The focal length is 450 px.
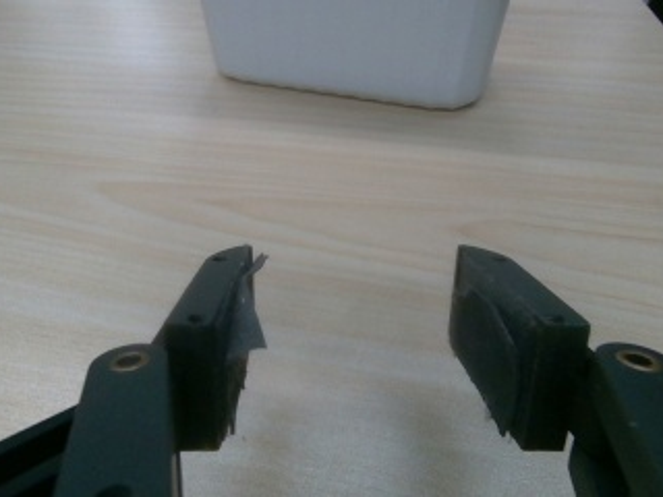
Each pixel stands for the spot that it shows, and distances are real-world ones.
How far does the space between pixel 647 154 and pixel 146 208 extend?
8.27 inches

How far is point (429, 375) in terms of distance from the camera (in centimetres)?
12.8

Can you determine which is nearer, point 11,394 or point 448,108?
point 11,394

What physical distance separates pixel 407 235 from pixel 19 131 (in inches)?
7.82

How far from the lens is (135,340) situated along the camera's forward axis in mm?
136

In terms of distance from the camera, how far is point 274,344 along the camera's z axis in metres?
0.14

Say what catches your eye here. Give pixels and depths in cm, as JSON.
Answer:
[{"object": "bin", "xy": [355, 46], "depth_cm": 21.0}]

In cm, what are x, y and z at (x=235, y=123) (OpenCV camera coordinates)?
(-4.7, -6.1, 21.8)

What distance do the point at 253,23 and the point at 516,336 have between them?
199mm

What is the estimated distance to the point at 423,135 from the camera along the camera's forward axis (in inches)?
8.15

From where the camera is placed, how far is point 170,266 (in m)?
0.16

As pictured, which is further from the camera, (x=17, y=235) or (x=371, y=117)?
(x=371, y=117)

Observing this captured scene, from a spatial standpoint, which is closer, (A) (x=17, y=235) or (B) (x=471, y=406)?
(B) (x=471, y=406)

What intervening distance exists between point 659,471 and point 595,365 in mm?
20

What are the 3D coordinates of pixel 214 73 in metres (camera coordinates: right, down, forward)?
(-0.067, -0.100, 0.253)

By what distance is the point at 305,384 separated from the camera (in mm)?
127

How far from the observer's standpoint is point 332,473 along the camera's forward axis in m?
0.11

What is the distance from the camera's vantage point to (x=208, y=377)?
2.70 inches
